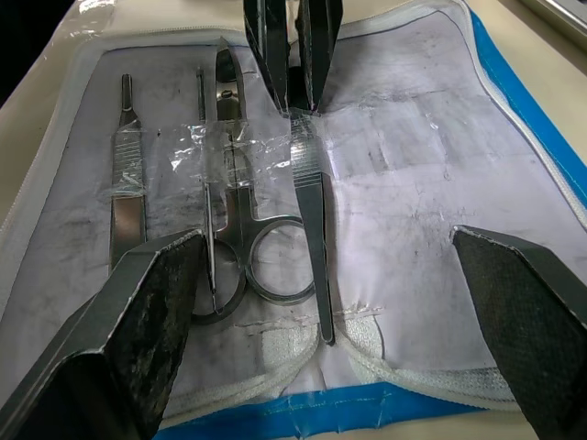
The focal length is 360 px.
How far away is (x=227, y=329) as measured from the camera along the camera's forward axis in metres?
0.093

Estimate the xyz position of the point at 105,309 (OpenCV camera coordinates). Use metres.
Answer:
(-0.031, 0.015, 0.059)

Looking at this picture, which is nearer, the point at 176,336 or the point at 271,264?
the point at 176,336

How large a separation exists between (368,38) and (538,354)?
0.135 metres

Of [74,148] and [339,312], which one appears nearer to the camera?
[339,312]

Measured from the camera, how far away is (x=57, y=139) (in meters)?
0.124

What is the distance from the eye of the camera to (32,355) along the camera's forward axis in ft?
0.277

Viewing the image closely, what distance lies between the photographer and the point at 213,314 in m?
0.094

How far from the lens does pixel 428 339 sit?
8.8cm

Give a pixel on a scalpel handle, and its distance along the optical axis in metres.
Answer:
[126,184], 0.113 metres

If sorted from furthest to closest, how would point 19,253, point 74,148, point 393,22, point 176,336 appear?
point 393,22, point 74,148, point 19,253, point 176,336

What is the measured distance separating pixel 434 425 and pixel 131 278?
2.86 inches

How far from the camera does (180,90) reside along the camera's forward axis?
142 millimetres

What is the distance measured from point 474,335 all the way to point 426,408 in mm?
22

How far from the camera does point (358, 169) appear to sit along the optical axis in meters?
0.115

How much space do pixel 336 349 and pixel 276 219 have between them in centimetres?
4.2

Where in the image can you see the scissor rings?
[275,267]

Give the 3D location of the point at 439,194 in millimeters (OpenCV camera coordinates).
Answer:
(46, -7, 110)

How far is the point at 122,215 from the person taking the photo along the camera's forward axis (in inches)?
4.18
